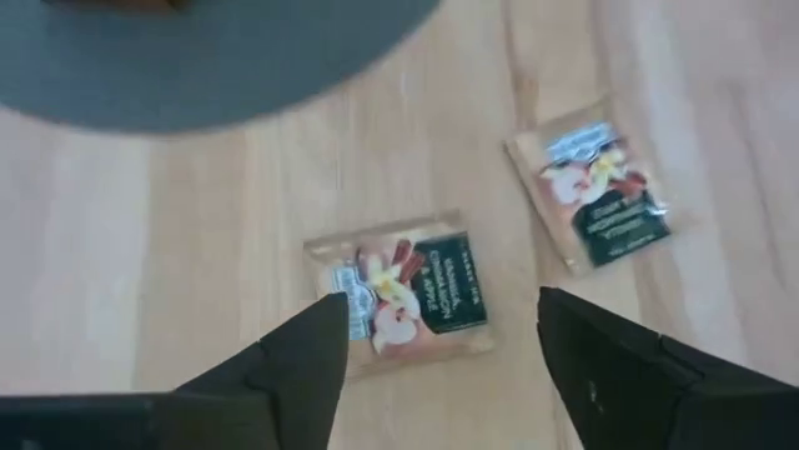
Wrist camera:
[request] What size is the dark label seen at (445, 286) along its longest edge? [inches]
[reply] Roughly 1.7 inches at its longest.
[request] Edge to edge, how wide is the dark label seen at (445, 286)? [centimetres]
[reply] About 3.0 centimetres, judging by the image.
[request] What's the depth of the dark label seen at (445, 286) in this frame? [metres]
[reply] About 0.193 metres from the camera.
